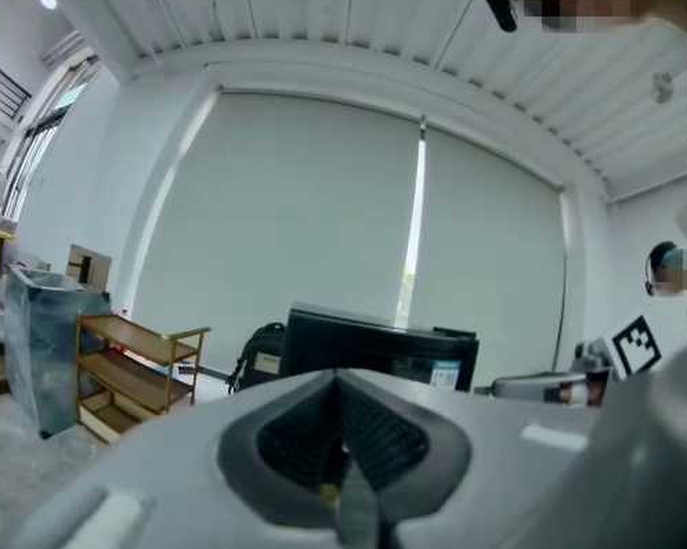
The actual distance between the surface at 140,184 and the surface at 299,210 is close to 1.19 metres.
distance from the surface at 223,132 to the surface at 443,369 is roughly 2.02 metres
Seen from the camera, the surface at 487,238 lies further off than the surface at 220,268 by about 0.29 metres.
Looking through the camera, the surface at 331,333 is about 0.35 metres away.
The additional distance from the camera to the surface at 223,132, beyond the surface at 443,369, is 0.94 metres.
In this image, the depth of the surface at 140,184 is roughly 1.01 metres.
